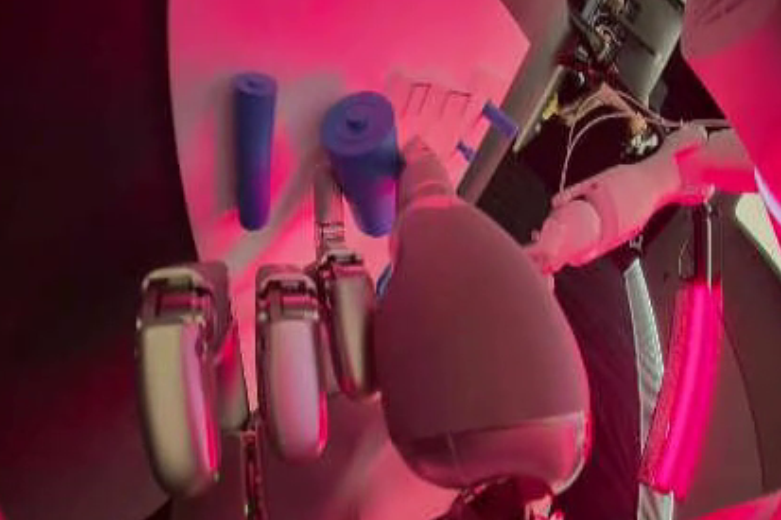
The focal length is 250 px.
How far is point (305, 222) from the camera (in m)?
0.145
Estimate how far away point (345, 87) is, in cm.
11.1
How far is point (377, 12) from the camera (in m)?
0.097
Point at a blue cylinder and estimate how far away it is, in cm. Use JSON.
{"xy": [250, 93], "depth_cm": 6.5}
